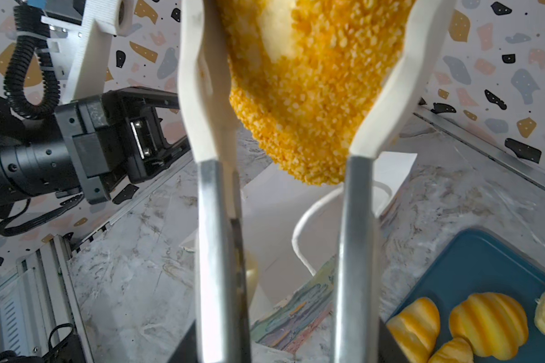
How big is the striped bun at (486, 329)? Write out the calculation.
True size ≈ 7.8 cm
Opposite edges: (472, 347), (512, 298)
Size in the image = √((512 − 472)² + (347 − 298)²) = 63 px
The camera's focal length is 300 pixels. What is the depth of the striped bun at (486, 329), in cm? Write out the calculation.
Depth = focal length × true size / size in the image = 300 × 7.8 / 63 = 37.1 cm
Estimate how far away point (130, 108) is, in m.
0.219
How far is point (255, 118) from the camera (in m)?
0.114
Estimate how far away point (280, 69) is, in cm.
10.2
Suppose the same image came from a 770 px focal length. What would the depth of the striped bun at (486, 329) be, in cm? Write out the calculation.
Depth = focal length × true size / size in the image = 770 × 7.8 / 63 = 95.3 cm
